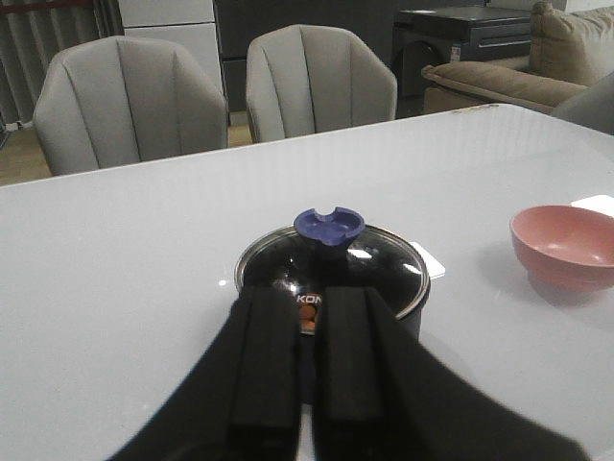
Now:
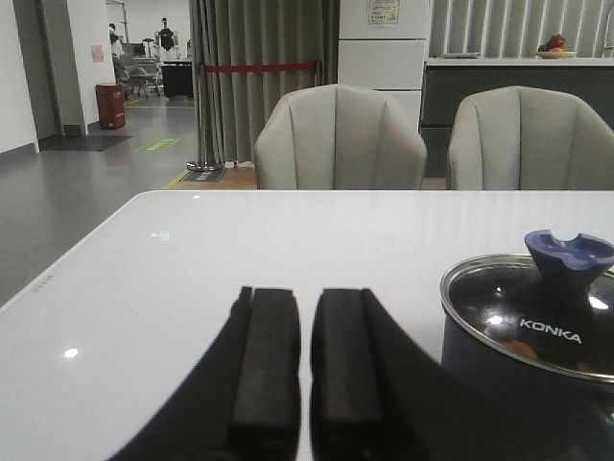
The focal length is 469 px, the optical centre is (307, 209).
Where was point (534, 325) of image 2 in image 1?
[307, 298]
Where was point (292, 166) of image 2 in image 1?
[84, 135]
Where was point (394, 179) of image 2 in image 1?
[199, 132]
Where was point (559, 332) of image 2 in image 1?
hidden
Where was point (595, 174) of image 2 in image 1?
[372, 102]
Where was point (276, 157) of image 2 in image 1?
[63, 128]
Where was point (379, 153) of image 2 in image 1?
[178, 107]
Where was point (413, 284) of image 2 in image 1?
[222, 257]
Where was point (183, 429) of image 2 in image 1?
on the gripper
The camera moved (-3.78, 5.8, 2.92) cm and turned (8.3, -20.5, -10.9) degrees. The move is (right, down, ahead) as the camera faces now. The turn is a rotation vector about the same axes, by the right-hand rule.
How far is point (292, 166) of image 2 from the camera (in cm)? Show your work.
In image 1: (84, 135)
Lens distortion: small
Corrected for the turn = (84, 135) rotated by (-8.3, 20.5, 10.9) degrees = (277, 186)
Parallax in y = 186 − 166 = 20 px
Pixels from centre = 186 − 209 = -23 px
Depth = (focal length × move down − pixels from centre × move ahead) ÷ parallax = (469 × 5.8 − (-23) × 2.92) ÷ 20 = (2720.2 − (-67.16)) ÷ 20 = 2787.36 ÷ 20 = 139.4 cm
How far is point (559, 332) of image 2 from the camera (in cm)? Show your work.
In image 1: hidden, so can't triangulate
Depth ≈ 30.4 cm
